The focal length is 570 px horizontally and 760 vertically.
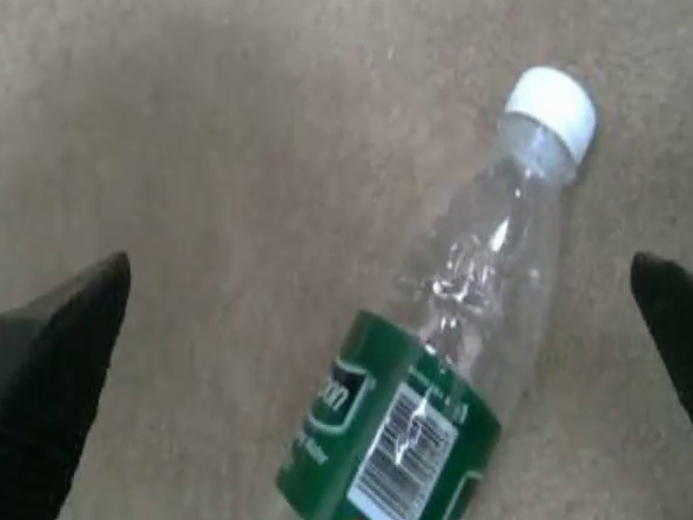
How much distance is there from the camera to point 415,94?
253mm

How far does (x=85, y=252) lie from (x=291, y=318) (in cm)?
10.8

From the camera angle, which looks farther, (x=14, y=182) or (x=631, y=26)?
(x=14, y=182)

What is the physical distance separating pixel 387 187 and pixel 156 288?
110mm

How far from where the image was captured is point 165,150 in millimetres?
274

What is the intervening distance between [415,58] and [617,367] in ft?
0.417

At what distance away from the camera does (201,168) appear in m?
0.268

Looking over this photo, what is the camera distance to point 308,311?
245 millimetres

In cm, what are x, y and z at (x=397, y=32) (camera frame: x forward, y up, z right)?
(26.1, 7.7, 2.3)

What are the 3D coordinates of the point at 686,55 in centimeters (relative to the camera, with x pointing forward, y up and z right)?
(23.3, 6.1, 13.6)

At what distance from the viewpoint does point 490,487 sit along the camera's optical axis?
218 millimetres

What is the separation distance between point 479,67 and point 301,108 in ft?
0.263

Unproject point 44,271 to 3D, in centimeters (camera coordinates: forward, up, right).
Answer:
(27.5, -0.4, -14.8)

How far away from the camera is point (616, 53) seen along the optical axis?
0.239 m

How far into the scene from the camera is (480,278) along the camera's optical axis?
213mm

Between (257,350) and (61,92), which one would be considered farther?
(61,92)

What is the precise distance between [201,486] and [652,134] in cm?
21.3

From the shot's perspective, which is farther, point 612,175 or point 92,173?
point 92,173

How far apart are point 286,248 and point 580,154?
0.122 metres

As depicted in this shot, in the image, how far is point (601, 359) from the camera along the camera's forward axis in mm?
219

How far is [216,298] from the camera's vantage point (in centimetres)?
25.4
